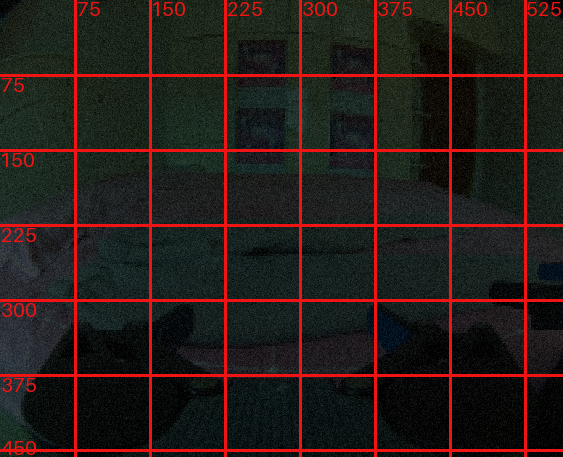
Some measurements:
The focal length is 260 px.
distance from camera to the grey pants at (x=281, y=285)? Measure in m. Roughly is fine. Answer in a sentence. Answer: The grey pants at (x=281, y=285) are at a depth of 0.3 m.
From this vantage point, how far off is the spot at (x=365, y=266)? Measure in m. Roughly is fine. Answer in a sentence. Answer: From the lens, the spot at (x=365, y=266) is about 0.4 m away.
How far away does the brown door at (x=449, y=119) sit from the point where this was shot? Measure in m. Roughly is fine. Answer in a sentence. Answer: In camera coordinates, the brown door at (x=449, y=119) has a depth of 2.2 m.
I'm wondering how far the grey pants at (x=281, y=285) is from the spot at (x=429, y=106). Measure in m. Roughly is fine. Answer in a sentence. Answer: The direct distance between the spot at (x=429, y=106) and the grey pants at (x=281, y=285) works out to 2.8 m.
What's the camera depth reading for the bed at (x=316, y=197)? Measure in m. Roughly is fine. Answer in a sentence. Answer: The bed at (x=316, y=197) appears at a camera distance of 0.8 m.
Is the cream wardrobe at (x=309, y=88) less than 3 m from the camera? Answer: yep
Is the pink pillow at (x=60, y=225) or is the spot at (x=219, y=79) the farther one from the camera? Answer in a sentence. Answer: Comparing the pink pillow at (x=60, y=225) with the spot at (x=219, y=79), the object at greater depth is the spot at (x=219, y=79).
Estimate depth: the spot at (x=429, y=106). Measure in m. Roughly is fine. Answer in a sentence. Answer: In this image, the depth of the spot at (x=429, y=106) is roughly 2.2 m.
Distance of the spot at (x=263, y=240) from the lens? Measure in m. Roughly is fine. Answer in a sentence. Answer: Seen from the camera, the spot at (x=263, y=240) lies at a depth of 0.4 m.
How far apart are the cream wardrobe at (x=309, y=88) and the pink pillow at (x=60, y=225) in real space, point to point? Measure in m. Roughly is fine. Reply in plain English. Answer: Straight-line distance, the cream wardrobe at (x=309, y=88) to the pink pillow at (x=60, y=225): 1.9 m.
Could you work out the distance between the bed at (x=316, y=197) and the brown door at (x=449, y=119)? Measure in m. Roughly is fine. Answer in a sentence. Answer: The distance separating the bed at (x=316, y=197) and the brown door at (x=449, y=119) is roughly 2.5 m.
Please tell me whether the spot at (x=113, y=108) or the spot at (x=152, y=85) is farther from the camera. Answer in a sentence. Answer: Between the spot at (x=152, y=85) and the spot at (x=113, y=108), the one that lies farther from the camera is the spot at (x=152, y=85).
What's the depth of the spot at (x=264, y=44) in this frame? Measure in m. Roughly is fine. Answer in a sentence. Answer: The spot at (x=264, y=44) is at a depth of 1.6 m.
